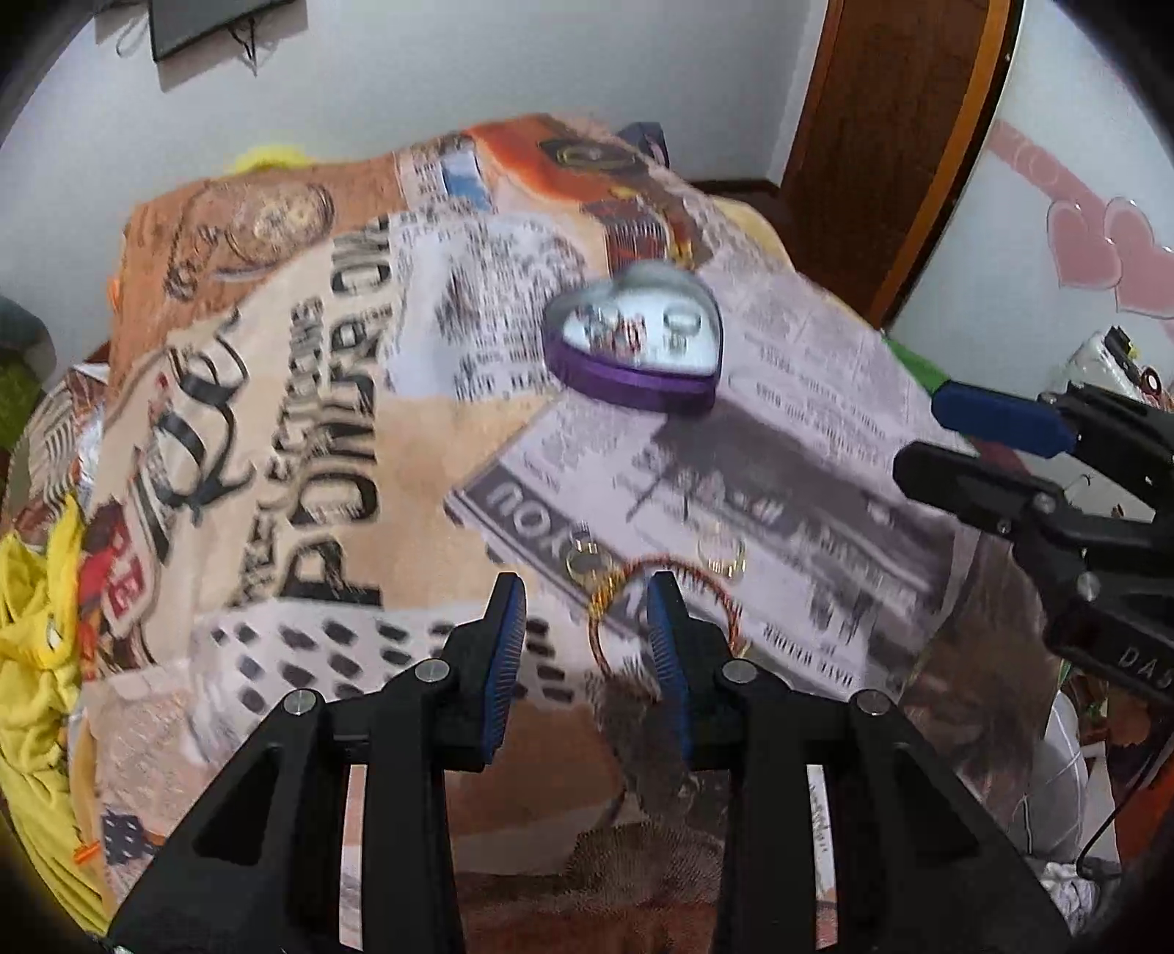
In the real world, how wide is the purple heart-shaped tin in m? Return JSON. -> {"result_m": 0.095}
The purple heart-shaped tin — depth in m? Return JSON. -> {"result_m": 0.229}
